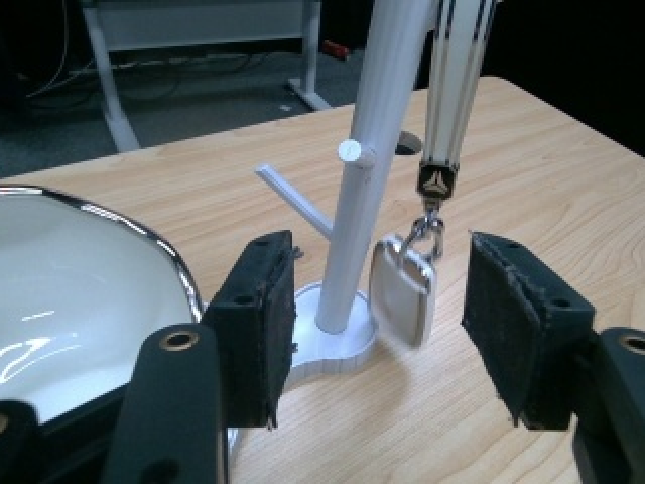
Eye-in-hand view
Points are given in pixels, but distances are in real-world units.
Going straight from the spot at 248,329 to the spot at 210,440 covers 25 mm.
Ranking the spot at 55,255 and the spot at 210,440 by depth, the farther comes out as the spot at 55,255.
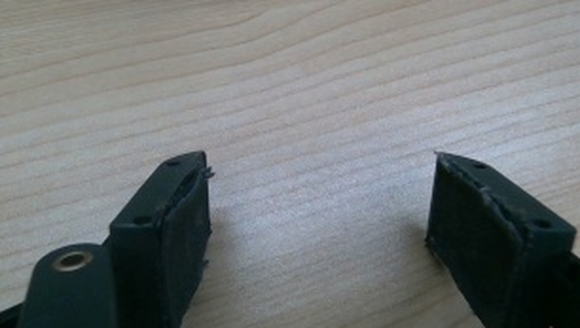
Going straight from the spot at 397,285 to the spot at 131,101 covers 95 mm.
